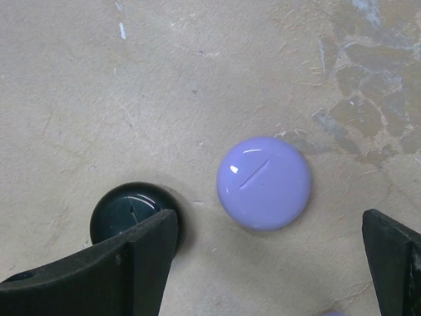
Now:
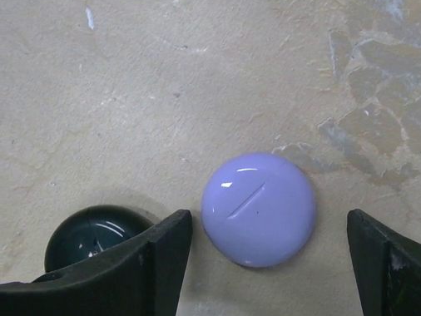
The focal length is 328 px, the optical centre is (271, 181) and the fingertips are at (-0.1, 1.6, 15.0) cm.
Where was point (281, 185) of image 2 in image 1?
[282, 163]
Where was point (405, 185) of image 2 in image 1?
[386, 162]
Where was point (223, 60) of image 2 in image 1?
[232, 62]
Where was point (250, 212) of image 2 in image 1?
[257, 184]
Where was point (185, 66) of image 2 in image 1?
[201, 67]
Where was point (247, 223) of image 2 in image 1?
[254, 192]
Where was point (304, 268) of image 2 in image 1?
[302, 234]
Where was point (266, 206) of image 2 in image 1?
[269, 179]
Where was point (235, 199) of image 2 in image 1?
[244, 174]
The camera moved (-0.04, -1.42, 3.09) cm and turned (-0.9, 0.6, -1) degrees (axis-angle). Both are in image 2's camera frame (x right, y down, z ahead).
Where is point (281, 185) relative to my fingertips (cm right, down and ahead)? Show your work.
In image 1: (282, 163)
Lens distortion: small
Corrected for the turn = (282, 163) rotated by (0.9, -0.6, 1) degrees = (279, 158)
Shift in y = 158 - 185 = -27 px
Pixels from centre = 158 - 181 = -23 px
Depth = (focal length * move down - pixels from centre * move ahead) / shift = (328 * (-1.42) - (-23) * 3.09) / (-27) = (-465.76 - (-71.07)) / (-27) = -394.69 / (-27) = 14.6 cm
Right of the camera = (x - centre x) * depth / focal length = (281 - 271) * 14.6 / 328 = 0.4 cm
Down from the camera = (y - centre y) * depth / focal length = (185 - 181) * 14.6 / 328 = 0.2 cm
From the fingertips = (right, down, depth) - fingertips = (0.4, 0.2, 14.6) - (-0.1, 1.6, 15.0) = (0.5, -1.4, -0.4) cm
Between the fingers? maybe
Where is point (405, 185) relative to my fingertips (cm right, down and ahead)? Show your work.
In image 1: (386, 162)
Lens distortion: small
Corrected for the turn = (386, 162) rotated by (0.9, -0.6, 1) degrees = (383, 159)
Shift in y = 159 - 185 = -26 px
Pixels from centre = 159 - 181 = -22 px
Depth = (focal length * move down - pixels from centre * move ahead) / shift = (328 * (-1.42) - (-22) * 3.09) / (-26) = (-465.76 - (-67.98)) / (-26) = -397.78 / (-26) = 15.3 cm
Right of the camera = (x - centre x) * depth / focal length = (405 - 271) * 15.3 / 328 = 6.3 cm
Down from the camera = (y - centre y) * depth / focal length = (185 - 181) * 15.3 / 328 = 0.2 cm
From the fingertips = (right, down, depth) - fingertips = (6.3, 0.2, 15.3) - (-0.1, 1.6, 15.0) = (6.4, -1.4, 0.3) cm
Between the fingers? no
